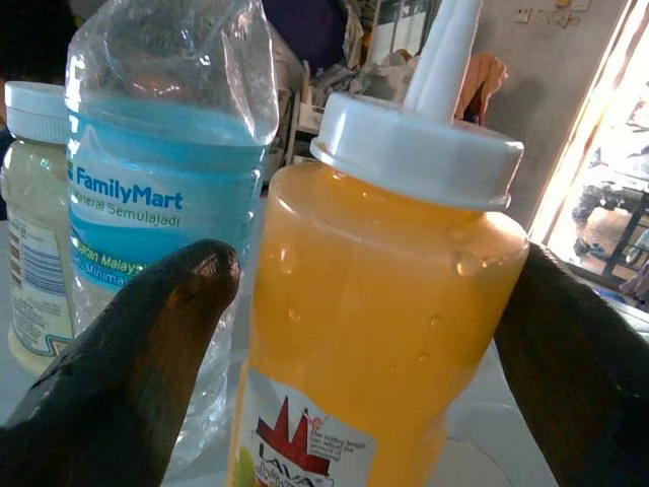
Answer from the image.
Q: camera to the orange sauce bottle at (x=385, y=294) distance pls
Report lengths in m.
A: 0.069 metres
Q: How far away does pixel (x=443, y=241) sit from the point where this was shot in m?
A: 0.069 metres
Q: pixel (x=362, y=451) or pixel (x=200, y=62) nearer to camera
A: pixel (x=362, y=451)
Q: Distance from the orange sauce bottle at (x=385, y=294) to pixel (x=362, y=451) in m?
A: 0.041 metres
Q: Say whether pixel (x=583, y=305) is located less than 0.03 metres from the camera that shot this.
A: nope
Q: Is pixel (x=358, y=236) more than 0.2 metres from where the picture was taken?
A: nope
